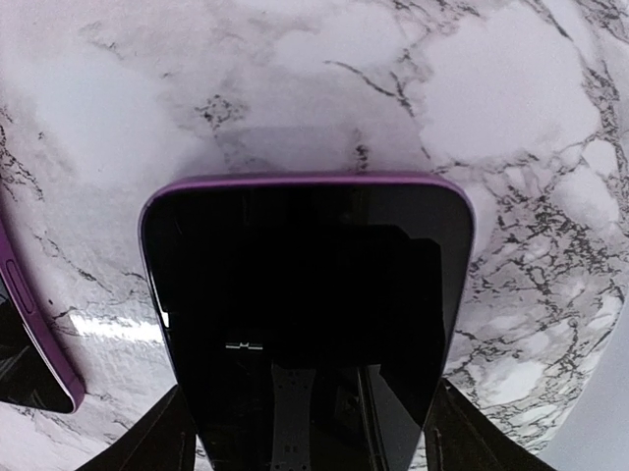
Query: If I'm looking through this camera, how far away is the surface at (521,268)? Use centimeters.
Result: Around 8.2 centimeters.
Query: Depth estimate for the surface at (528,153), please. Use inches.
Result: Around 2.8 inches.
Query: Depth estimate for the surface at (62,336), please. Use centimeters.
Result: Around 8.6 centimeters.
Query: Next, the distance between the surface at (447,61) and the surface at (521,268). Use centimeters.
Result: Around 5.9 centimeters.
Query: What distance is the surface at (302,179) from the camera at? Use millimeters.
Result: Around 70 millimeters.
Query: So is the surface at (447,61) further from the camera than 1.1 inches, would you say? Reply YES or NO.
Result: YES.
